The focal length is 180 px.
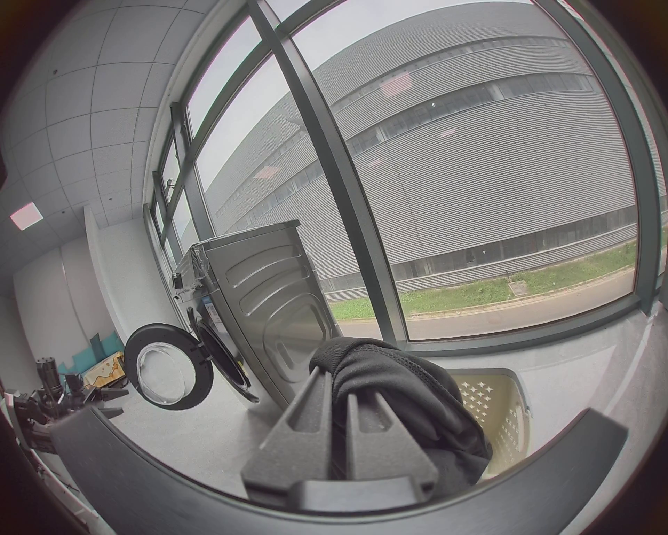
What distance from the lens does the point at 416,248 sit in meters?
0.73

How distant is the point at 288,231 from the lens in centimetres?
63.3

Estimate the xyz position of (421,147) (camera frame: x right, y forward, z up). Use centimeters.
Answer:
(33.6, 57.7, 46.2)

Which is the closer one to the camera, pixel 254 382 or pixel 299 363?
pixel 254 382

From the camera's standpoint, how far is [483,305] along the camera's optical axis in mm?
654

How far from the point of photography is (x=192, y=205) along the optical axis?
141.7 centimetres

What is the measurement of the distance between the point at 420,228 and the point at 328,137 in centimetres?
52.7

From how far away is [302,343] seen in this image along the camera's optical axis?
575 millimetres

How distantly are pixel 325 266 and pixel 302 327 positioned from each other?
45.4cm

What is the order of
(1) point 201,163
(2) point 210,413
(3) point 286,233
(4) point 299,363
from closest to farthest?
(4) point 299,363
(3) point 286,233
(2) point 210,413
(1) point 201,163

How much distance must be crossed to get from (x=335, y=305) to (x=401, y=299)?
0.39m

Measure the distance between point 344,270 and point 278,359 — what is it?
56.1 centimetres

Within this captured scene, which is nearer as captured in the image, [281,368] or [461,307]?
[281,368]

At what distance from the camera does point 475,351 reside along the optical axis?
0.67m

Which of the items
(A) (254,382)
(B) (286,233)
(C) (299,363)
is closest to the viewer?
(A) (254,382)

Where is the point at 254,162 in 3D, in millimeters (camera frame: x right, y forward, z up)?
(-512, 1014, 676)

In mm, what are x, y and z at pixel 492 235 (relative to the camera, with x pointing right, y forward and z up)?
(614, 558, 123)

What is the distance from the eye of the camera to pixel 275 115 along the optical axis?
2.702 feet

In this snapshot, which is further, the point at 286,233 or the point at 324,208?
the point at 324,208

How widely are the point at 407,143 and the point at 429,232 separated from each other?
371 millimetres

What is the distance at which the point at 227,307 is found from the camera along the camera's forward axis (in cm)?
40.4

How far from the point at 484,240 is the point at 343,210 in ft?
1.89

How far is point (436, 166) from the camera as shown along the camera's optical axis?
0.58m
